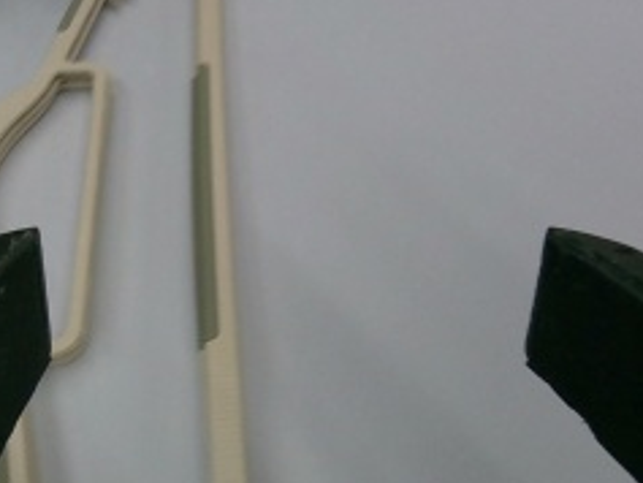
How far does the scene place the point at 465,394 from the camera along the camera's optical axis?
0.770ft

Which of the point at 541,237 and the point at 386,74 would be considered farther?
the point at 386,74

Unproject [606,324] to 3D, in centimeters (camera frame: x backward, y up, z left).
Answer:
(-8.7, -1.1, -3.8)

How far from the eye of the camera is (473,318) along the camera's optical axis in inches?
9.93

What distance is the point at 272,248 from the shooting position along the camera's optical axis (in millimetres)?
257

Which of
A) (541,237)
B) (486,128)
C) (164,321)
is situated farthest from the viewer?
(486,128)

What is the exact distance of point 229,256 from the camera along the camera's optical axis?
249mm

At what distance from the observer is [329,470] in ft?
0.696

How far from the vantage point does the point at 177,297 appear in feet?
0.780

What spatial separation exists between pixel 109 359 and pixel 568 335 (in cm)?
17.5

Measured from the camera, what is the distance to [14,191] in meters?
0.252

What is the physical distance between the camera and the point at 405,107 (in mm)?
311

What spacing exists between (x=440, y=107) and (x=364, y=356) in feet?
0.477

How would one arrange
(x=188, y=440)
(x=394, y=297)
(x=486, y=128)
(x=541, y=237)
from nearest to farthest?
(x=188, y=440)
(x=394, y=297)
(x=541, y=237)
(x=486, y=128)

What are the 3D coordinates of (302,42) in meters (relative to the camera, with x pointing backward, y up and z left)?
(-0.328, 0.112, 0.011)

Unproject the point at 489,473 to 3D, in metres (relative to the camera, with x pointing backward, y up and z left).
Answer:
(-0.221, -0.081, -0.058)

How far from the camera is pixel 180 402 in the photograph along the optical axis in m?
0.216

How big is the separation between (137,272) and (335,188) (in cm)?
9.8

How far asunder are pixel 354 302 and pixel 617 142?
16.8cm

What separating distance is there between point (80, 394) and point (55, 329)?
0.029 m

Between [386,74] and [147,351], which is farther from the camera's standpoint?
[386,74]

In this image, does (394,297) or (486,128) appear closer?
(394,297)

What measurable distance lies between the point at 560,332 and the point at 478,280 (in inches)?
6.64
